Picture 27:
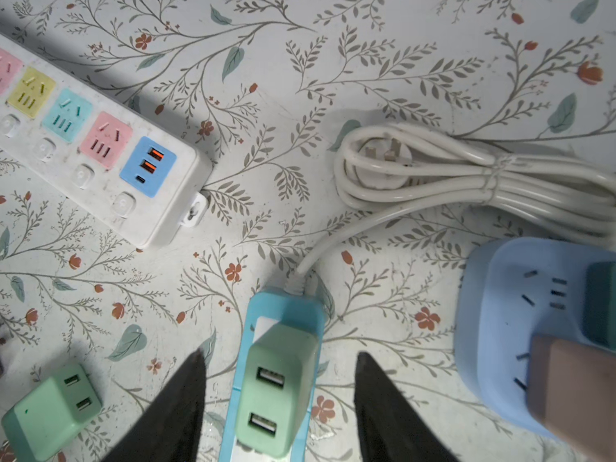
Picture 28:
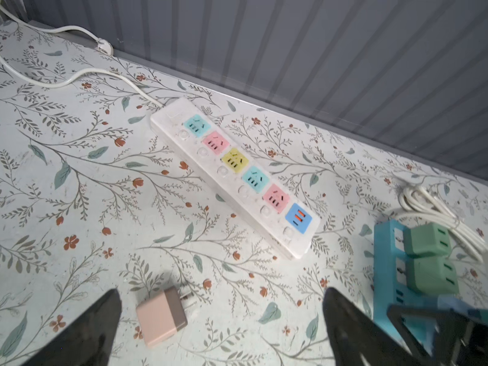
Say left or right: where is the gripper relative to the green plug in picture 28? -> Left.
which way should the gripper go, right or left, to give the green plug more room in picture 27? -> Right.
